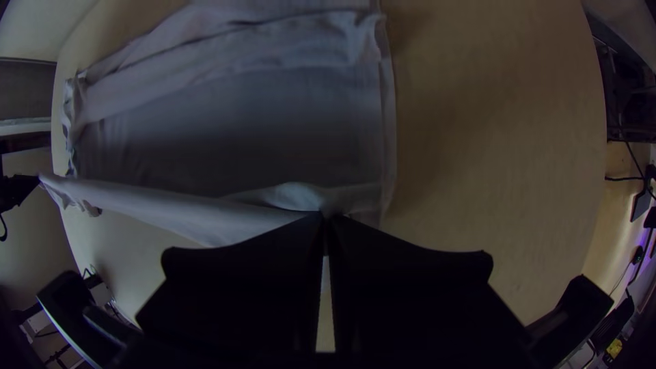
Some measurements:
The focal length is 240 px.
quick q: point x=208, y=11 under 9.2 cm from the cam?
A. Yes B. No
B. No
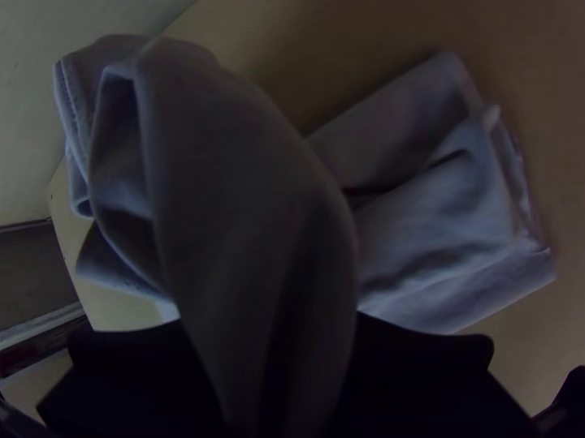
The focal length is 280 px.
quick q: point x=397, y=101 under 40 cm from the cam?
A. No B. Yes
B. Yes
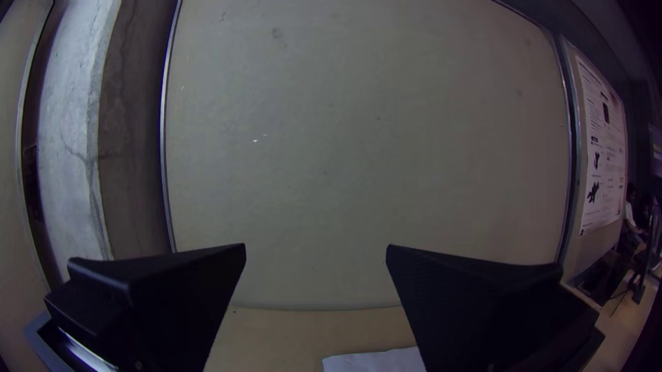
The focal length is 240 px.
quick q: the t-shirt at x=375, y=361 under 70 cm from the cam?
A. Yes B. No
A. Yes
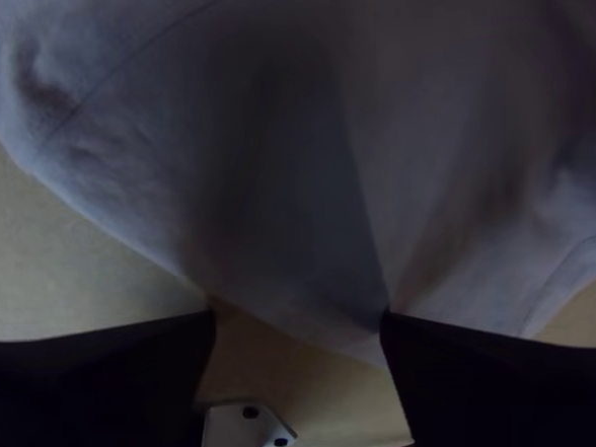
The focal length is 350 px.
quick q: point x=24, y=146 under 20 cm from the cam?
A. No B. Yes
B. Yes
